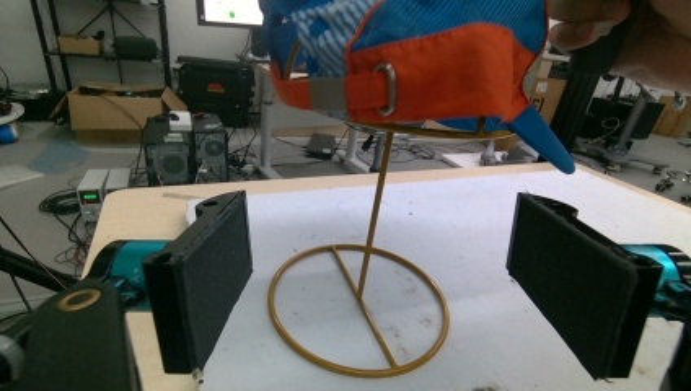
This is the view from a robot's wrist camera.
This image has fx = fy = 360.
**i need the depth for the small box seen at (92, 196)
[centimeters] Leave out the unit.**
143.7

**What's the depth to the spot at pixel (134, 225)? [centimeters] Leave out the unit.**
41.5

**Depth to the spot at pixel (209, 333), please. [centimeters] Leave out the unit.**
7.5

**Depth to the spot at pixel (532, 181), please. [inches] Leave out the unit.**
26.1

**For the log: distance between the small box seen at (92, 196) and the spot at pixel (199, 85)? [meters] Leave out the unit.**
1.465

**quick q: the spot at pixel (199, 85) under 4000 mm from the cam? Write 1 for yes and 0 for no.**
1

